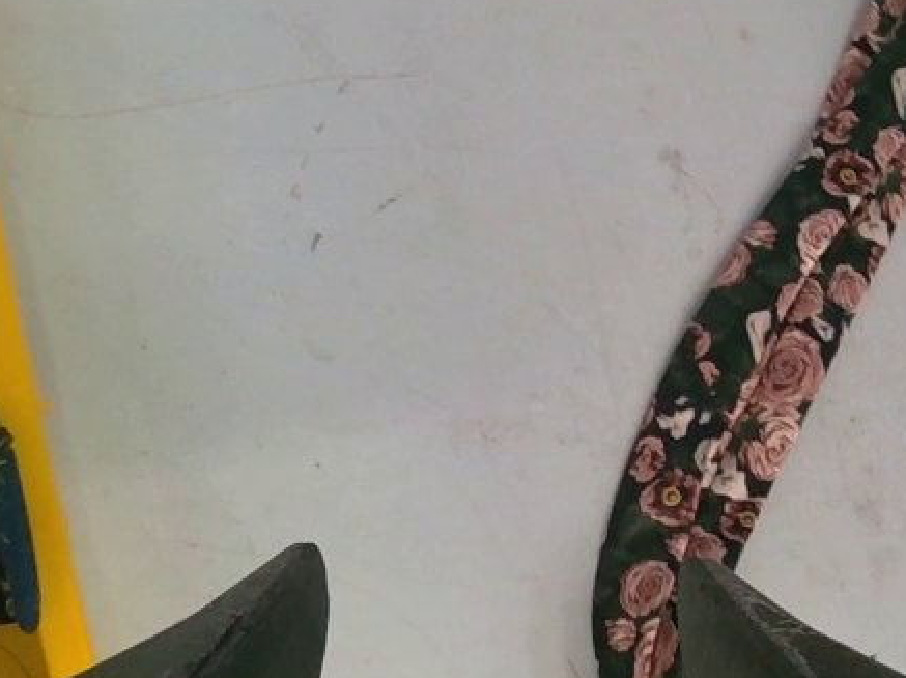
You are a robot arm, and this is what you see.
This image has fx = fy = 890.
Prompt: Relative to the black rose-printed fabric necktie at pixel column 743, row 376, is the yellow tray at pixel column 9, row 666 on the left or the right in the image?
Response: left

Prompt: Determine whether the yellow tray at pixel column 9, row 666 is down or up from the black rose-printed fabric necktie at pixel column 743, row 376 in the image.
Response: down

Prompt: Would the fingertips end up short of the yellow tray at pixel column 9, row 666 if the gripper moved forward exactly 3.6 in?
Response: no

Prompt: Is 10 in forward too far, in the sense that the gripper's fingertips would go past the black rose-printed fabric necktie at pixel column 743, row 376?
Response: yes

